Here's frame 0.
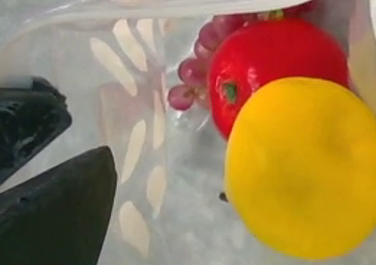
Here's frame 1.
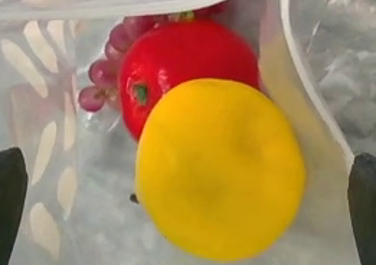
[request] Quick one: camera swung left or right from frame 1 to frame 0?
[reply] left
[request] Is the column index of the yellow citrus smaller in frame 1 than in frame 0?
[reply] yes
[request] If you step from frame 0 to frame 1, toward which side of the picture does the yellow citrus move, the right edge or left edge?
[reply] left edge
